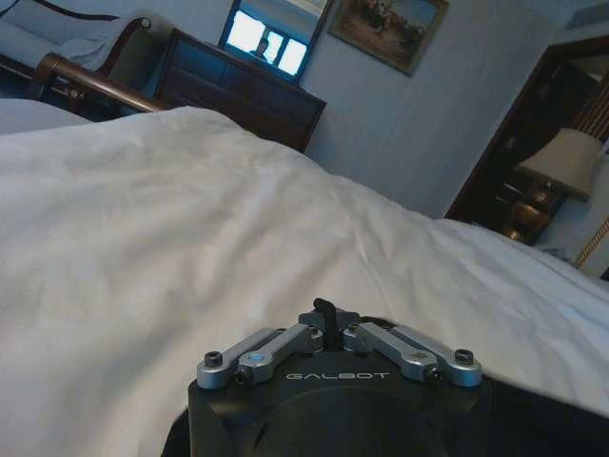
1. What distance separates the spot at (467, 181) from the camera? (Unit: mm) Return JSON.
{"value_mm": 3471}
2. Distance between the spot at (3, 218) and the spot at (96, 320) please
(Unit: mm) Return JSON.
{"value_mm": 110}
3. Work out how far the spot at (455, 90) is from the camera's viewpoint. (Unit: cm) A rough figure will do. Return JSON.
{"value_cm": 325}
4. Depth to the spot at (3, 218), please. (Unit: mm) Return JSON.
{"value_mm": 264}
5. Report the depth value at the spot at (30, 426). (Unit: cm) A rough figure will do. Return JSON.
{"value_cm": 16}
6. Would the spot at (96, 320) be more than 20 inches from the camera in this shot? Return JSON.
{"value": false}
